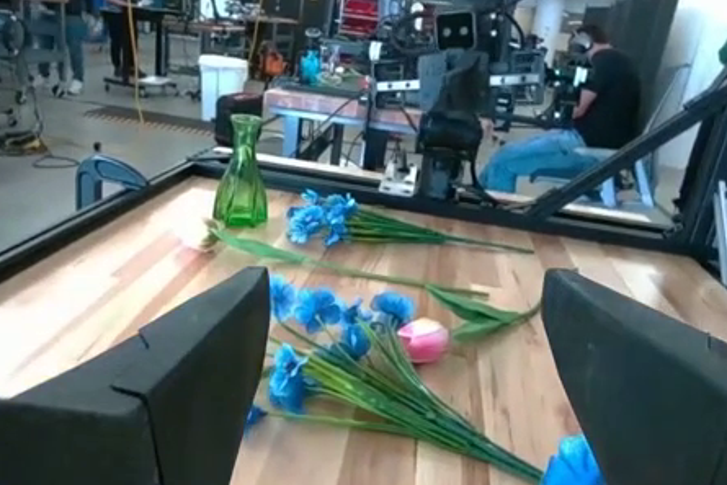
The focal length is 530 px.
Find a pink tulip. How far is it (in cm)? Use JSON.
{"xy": [423, 337], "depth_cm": 40.1}
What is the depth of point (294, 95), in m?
1.86
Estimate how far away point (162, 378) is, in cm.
6.2
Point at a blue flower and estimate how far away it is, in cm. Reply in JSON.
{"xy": [319, 307], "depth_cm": 41.2}
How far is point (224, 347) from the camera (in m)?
0.08
